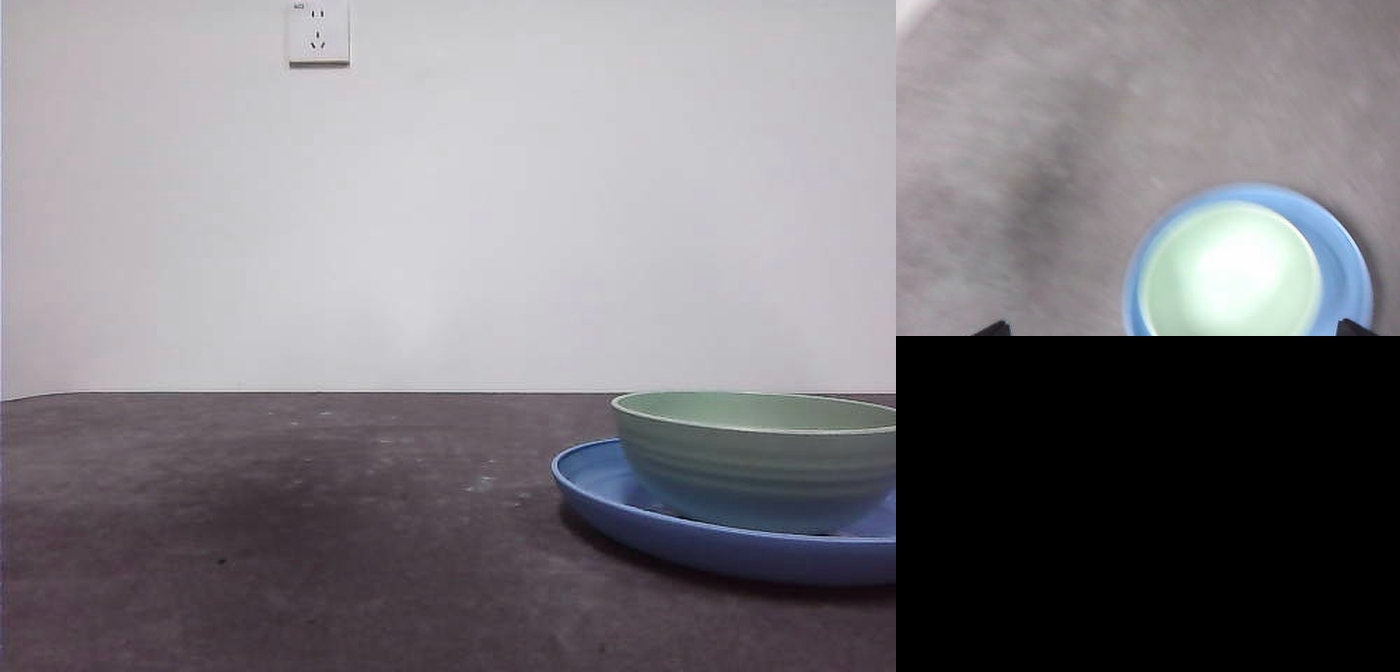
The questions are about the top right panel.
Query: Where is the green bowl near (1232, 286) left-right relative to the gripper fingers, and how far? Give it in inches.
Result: Should be 2.1 inches to the right.
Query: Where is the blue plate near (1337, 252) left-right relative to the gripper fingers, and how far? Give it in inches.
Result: Should be 5.4 inches to the right.
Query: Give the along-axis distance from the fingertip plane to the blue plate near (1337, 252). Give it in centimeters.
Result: Approximately 23.3 centimeters.
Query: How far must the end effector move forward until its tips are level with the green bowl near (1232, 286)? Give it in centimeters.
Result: Around 24.7 centimeters forward.
